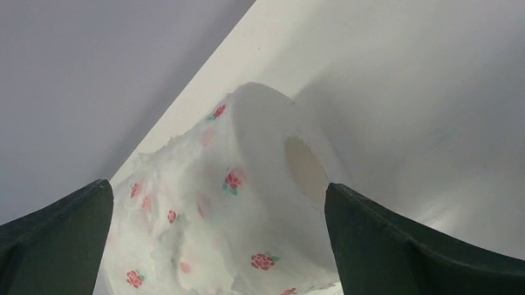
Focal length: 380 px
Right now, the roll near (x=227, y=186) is 0.4 cm from the gripper tips.
